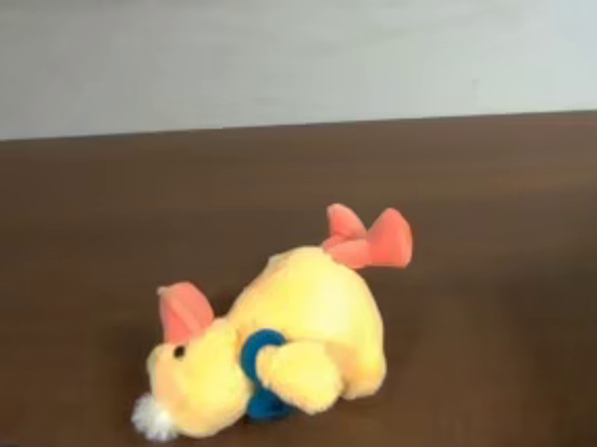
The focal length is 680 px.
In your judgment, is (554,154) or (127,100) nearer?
(554,154)

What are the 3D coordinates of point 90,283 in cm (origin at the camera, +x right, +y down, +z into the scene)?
(-13.0, 3.8, 43.8)

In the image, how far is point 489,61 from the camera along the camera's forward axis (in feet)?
1.965

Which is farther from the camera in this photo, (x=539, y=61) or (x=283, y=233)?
(x=539, y=61)

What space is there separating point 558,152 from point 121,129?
0.391 m

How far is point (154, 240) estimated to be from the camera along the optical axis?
476mm

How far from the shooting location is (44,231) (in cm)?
49.7

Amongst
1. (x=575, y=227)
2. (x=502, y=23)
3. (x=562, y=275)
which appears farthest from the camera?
(x=502, y=23)

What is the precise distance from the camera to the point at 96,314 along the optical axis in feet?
1.344

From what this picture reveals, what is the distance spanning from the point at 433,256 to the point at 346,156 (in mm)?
160

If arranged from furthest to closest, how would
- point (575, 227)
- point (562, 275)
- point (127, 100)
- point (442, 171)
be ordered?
point (127, 100)
point (442, 171)
point (575, 227)
point (562, 275)

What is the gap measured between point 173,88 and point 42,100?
119mm

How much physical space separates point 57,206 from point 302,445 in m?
0.308

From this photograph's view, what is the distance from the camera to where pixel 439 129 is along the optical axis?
1.969 ft

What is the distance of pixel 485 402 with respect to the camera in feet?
1.058

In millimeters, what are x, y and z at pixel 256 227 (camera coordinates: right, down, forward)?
(-28, 3, 479)

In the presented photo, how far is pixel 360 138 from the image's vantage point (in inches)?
23.40

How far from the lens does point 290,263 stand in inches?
12.81

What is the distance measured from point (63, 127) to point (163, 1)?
15.4 cm

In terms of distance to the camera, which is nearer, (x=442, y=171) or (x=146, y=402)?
(x=146, y=402)

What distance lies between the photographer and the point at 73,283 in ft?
1.442

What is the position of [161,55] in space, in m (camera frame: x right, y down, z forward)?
(-0.118, -0.147, 0.606)

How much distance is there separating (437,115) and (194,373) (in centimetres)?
40.3
